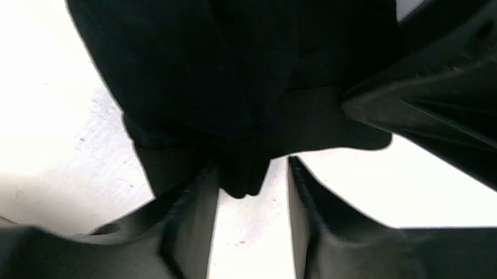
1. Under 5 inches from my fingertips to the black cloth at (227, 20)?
Yes
